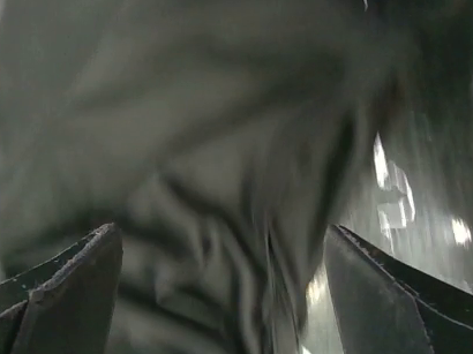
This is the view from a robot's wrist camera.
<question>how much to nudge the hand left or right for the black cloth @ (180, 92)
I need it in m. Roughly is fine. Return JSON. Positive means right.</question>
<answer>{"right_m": -0.02}</answer>
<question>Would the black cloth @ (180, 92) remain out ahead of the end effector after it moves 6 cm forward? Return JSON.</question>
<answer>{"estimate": true}</answer>
